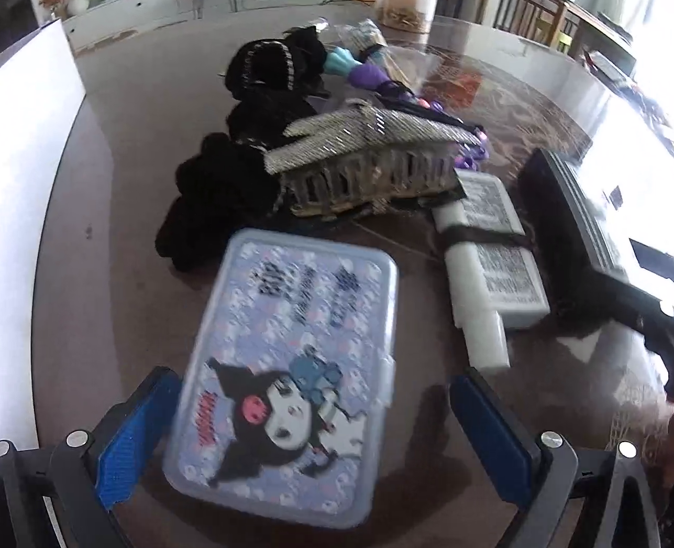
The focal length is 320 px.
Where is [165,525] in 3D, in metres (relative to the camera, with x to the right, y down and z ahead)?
(-0.056, 0.086, 0.073)

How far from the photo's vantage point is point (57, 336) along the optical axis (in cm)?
10.0

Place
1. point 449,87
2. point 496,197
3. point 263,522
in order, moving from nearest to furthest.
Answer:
point 263,522, point 496,197, point 449,87

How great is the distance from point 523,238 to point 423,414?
8.6cm

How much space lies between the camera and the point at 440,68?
256 millimetres

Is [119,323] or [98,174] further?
[98,174]

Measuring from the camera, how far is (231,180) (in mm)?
110

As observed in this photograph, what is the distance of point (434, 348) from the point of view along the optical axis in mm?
117

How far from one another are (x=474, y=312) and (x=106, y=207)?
182 mm

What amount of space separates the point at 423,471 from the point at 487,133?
8.46 inches

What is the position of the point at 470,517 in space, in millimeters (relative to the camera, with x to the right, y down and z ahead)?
(50, 86, 83)

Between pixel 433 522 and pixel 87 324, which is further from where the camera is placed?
pixel 87 324

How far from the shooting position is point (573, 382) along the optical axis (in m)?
0.11

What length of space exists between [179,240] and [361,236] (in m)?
0.07

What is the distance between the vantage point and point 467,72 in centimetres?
26.4

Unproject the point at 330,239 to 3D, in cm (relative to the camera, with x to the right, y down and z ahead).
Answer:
(-0.3, -1.5, 13.8)

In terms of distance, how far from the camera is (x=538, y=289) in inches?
4.44

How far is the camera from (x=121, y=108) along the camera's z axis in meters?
0.19

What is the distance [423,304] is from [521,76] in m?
0.36

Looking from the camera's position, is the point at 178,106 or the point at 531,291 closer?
the point at 531,291

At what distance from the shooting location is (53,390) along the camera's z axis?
3.47 inches

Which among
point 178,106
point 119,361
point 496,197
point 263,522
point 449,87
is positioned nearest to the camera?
point 263,522

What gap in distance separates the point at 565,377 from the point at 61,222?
0.890 feet
